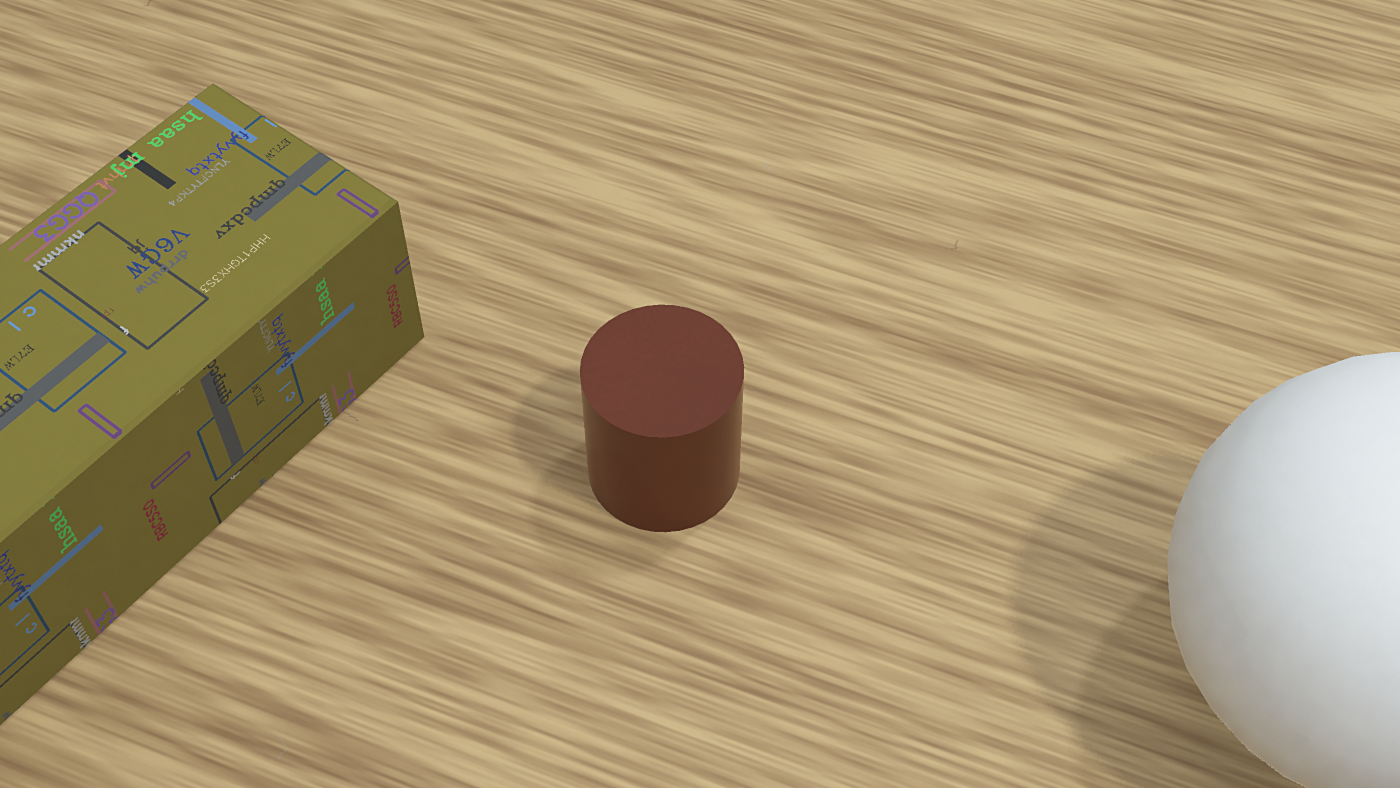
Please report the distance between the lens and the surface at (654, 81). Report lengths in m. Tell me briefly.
Its depth is about 0.370 m.

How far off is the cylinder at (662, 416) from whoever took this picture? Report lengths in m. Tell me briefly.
The camera is 0.287 m from the cylinder at (662, 416).

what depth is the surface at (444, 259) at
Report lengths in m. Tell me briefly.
Depth: 0.342 m.

